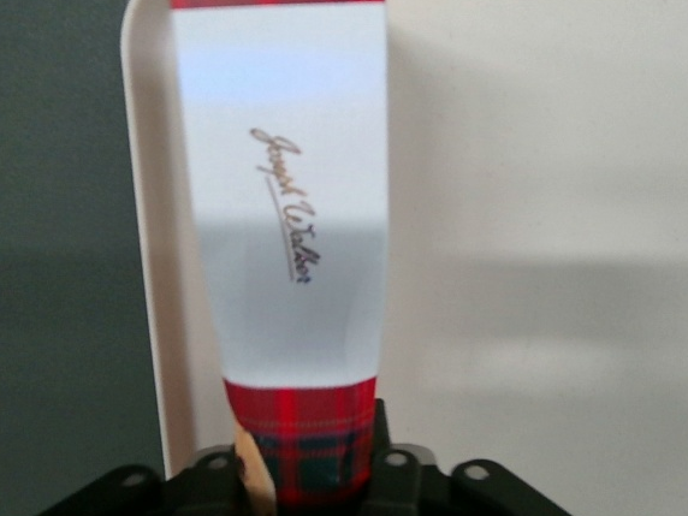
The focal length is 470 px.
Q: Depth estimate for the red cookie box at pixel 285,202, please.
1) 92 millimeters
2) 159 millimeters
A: 1)
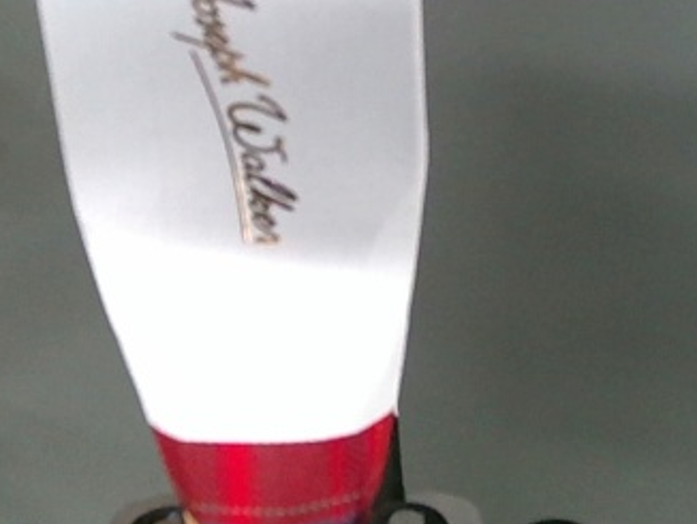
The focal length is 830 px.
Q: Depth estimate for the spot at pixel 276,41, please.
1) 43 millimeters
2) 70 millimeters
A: 2)
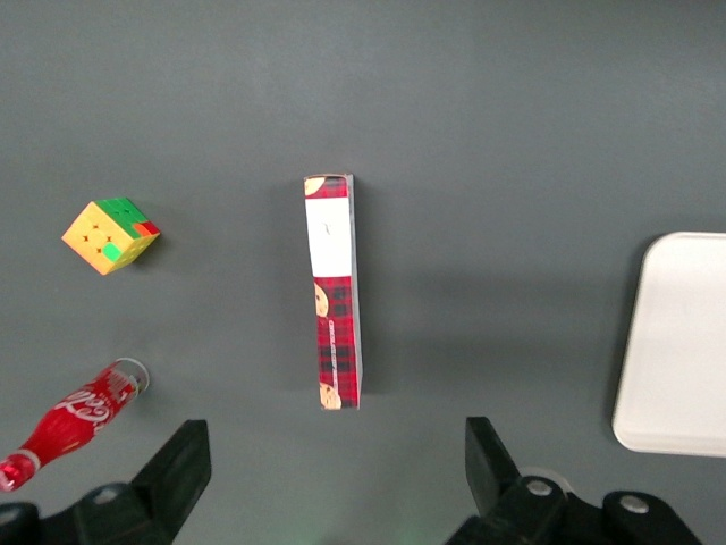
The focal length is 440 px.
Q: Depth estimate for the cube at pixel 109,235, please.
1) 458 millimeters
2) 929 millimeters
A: 1)
